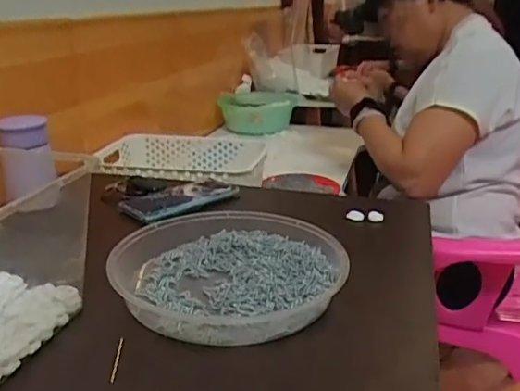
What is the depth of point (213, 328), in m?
0.54
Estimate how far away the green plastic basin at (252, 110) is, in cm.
170.4
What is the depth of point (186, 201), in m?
0.77
